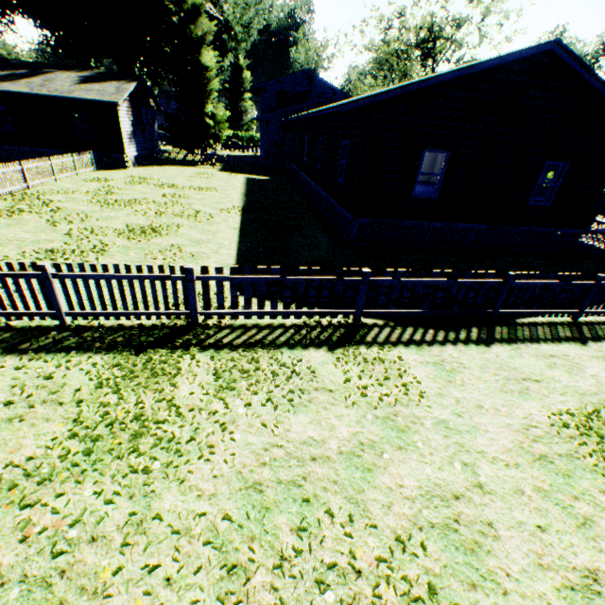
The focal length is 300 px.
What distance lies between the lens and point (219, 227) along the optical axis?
12.6 metres

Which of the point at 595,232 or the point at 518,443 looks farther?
the point at 595,232

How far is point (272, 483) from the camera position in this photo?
3.63m

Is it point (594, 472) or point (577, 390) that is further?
point (577, 390)

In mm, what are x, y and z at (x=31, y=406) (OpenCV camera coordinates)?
(-3802, 1466, 4246)

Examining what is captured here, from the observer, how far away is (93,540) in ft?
9.86

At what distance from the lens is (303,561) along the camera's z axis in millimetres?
3002

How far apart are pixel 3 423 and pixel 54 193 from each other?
15636 mm

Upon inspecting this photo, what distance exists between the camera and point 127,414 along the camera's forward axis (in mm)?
4254

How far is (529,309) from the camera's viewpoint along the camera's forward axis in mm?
8320

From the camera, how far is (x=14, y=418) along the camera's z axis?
4074 mm

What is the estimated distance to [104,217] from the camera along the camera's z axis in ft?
40.5

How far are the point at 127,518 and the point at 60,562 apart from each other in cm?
58

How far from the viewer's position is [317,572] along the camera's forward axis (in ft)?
9.62

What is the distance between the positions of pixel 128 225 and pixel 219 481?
11002 mm

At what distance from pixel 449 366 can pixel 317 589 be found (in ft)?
14.2

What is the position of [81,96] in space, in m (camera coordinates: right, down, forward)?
(-14.87, -13.85, 20.38)

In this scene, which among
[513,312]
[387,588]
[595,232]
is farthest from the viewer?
[595,232]

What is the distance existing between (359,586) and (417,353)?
13.4 ft

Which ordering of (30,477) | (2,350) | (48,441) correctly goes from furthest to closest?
(2,350), (48,441), (30,477)

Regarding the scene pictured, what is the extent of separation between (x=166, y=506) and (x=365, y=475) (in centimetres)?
234

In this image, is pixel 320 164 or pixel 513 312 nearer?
pixel 513 312

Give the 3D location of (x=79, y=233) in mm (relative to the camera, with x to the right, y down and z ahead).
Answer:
(-7710, -2374, 10477)
